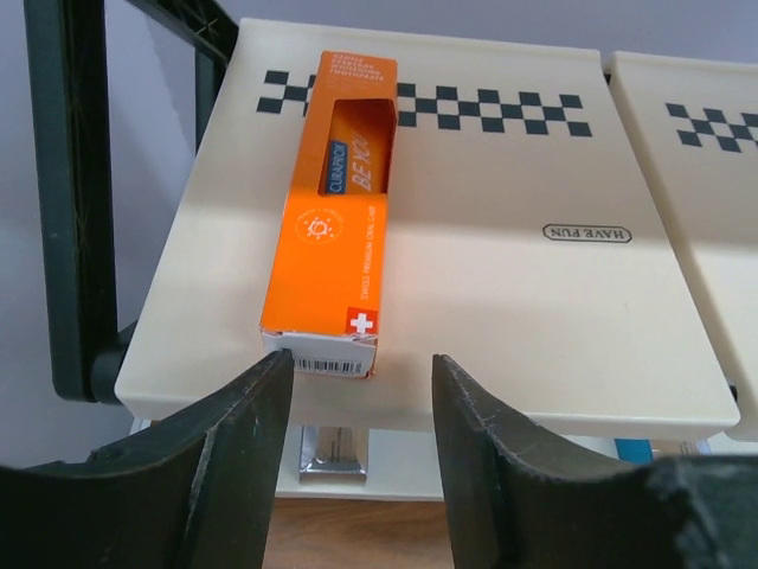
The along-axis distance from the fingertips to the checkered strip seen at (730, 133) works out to 16.3 centimeters.
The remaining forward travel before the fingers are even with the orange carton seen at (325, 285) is 2.0 centimeters.
